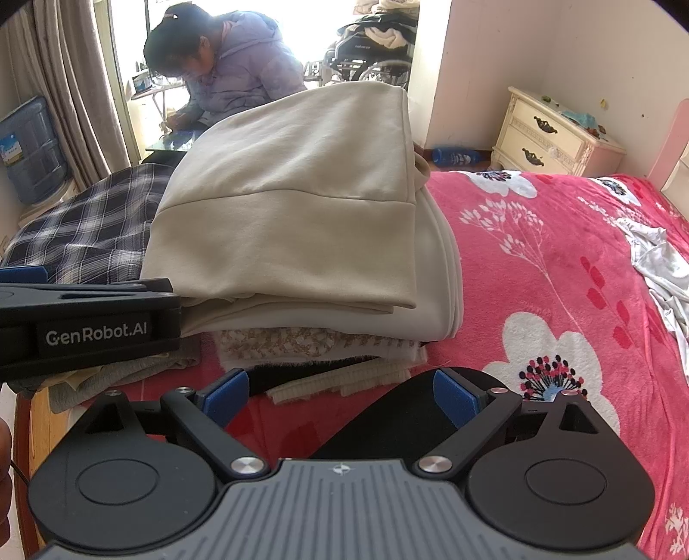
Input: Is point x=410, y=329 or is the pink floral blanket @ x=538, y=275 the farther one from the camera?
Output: The pink floral blanket @ x=538, y=275.
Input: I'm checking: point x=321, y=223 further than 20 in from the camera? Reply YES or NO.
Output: NO.
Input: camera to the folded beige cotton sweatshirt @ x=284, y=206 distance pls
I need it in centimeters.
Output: 21 cm.
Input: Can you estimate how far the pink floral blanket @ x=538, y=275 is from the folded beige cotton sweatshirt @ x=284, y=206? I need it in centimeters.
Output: 40 cm.
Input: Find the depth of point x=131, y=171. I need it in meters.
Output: 0.31 m.
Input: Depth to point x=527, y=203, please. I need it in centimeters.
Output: 54 cm.
